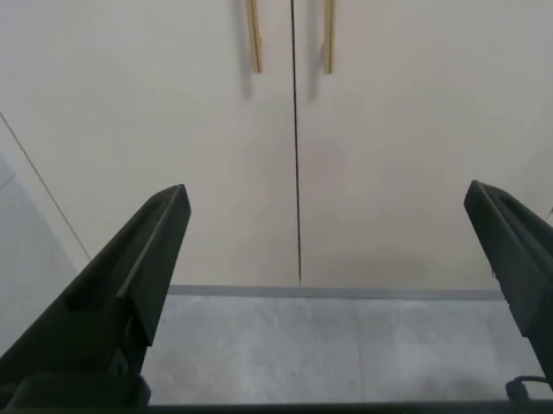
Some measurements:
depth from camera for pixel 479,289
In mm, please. ~741 millimetres.
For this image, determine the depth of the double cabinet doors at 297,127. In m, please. ~0.495 metres.
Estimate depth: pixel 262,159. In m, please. ~0.534 metres.
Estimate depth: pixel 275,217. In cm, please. ~61.1 centimetres.
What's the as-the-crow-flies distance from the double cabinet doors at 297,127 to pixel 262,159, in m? ~0.073 metres.
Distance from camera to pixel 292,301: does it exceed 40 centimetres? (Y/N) Y.
